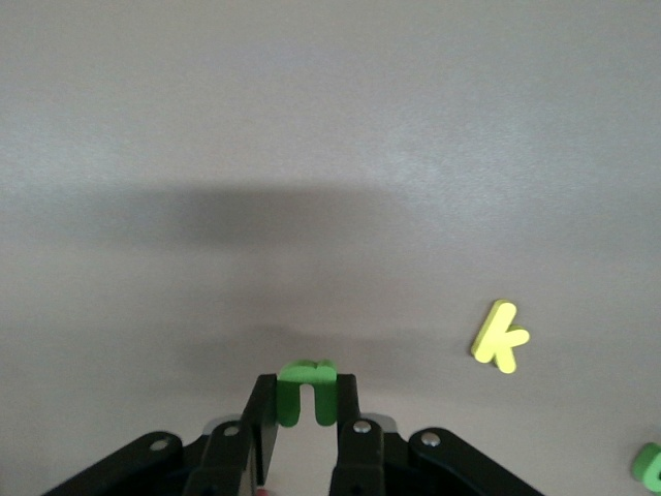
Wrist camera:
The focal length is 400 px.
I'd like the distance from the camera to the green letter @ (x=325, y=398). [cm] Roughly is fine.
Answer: 15 cm.
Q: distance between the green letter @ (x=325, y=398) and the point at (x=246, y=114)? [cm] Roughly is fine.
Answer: 14 cm.
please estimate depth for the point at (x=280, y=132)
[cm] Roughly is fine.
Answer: 20 cm.
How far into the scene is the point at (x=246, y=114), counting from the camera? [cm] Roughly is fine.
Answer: 20 cm.
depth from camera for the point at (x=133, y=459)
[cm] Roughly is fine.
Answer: 10 cm.
